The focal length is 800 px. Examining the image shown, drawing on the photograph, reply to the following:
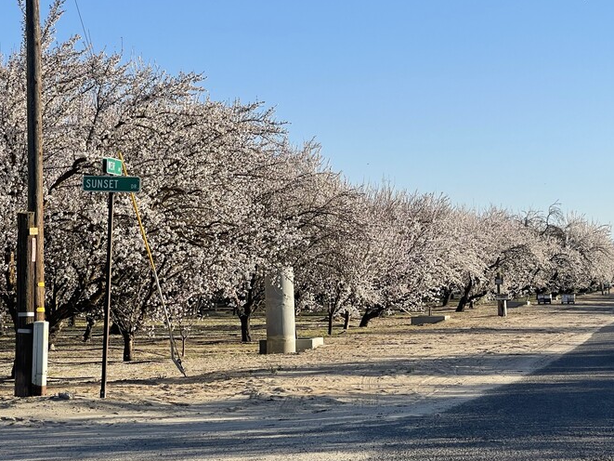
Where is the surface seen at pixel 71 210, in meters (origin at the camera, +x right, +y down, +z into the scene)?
(-4.75, -0.40, 16.30)

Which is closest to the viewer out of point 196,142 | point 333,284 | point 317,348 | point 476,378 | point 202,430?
point 202,430

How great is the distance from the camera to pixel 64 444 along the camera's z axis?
8663 millimetres

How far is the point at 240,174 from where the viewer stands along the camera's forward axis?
19.2 meters

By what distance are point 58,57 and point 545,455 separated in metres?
13.2

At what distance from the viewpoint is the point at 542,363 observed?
57.4ft

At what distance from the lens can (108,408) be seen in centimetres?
1108

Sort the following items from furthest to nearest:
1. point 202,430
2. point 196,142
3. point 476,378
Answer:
point 196,142, point 476,378, point 202,430

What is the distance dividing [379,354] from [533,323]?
17410 mm

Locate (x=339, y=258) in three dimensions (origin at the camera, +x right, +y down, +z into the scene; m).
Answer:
(1.07, 0.93, 26.14)

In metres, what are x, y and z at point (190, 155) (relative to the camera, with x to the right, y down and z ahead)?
(-2.55, -1.64, 17.66)

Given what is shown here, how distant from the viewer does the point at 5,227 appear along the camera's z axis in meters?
15.8

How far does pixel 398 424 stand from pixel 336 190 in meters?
20.1

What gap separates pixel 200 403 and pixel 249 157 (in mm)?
8878

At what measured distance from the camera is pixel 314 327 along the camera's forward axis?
120 ft

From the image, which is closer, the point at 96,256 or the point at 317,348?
the point at 96,256

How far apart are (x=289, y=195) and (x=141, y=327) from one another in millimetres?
6864

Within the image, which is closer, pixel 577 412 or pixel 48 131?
pixel 577 412

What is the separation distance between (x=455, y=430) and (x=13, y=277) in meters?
12.0

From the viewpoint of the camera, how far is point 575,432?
8.69 meters

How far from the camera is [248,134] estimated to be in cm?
1994

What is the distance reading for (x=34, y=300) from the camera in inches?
484

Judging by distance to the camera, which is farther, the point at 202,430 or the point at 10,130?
the point at 10,130
